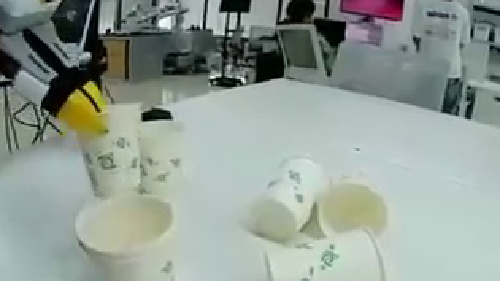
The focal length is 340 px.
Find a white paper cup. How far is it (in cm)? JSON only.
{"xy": [350, 205], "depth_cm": 34.3}
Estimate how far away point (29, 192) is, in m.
0.354
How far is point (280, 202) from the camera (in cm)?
33.1
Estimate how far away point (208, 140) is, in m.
0.616
